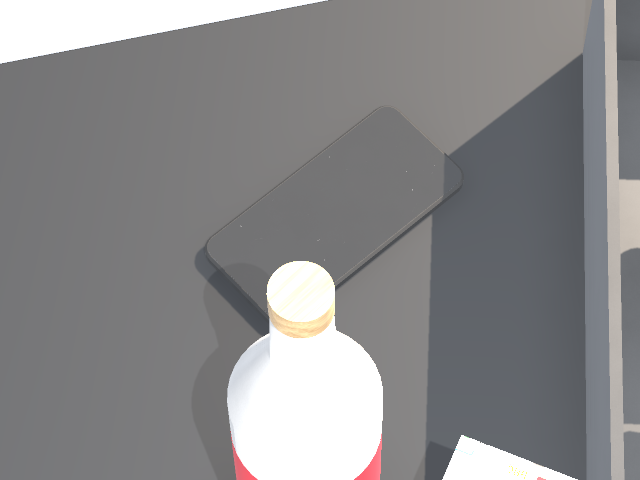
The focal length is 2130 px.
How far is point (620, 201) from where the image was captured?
1.292m

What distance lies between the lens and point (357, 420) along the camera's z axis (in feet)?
3.326

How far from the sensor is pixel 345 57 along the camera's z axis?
52.95 inches

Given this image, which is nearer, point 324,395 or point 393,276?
point 324,395

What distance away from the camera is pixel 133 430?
122.9cm

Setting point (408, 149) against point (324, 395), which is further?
point (408, 149)

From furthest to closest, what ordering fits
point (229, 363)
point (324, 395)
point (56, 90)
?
point (56, 90)
point (229, 363)
point (324, 395)

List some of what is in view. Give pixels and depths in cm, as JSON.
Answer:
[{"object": "bottle", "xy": [305, 390], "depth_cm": 98.6}]

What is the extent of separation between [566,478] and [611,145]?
24.0 centimetres

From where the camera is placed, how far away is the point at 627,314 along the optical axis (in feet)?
4.123

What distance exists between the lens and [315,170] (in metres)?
1.298

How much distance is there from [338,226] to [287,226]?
0.101 ft

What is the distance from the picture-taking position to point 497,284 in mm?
1270

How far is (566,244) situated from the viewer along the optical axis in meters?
1.282

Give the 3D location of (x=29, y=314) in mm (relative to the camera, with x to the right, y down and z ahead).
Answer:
(-172, 44, 1264)

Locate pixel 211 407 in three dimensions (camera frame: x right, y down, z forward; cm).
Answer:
(-6.3, 9.7, 123.5)

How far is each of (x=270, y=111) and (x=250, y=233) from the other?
0.091m

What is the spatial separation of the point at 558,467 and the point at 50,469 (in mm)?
290
